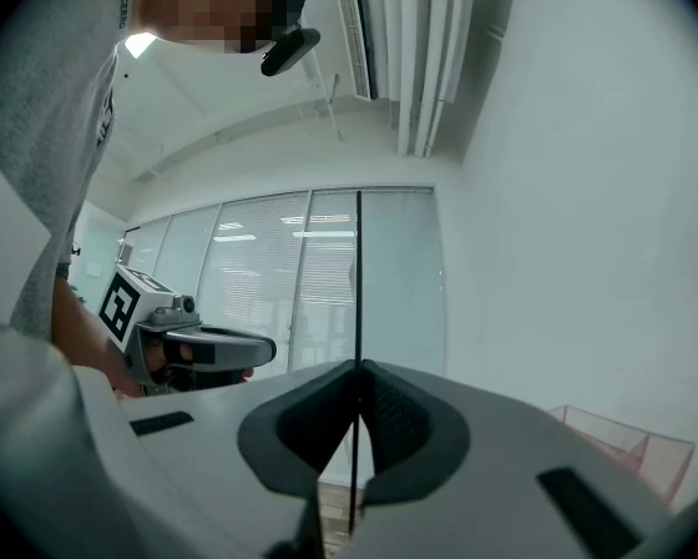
Is the point at (515, 307) nearer than 5 ft to the camera or not? (Y/N)

Y

Depth reading at the point at (263, 262)?

Around 4.8 ft

please estimate depth for the point at (213, 287)

Around 4.9 ft

Let me know the depth of the point at (491, 202).

Around 3.2 ft

Roughly how far is the point at (263, 262) from the point at (213, 287) in the actual scene?

Around 1.8 ft

Next: the point at (223, 227) or the point at (330, 104), which is closer to the camera?

The point at (330, 104)

Give the depth of the point at (293, 180) relative to the camera.

Around 5.3 ft

Give an estimate of the distance between the point at (223, 227) and the point at (491, 202).

Around 7.3 ft

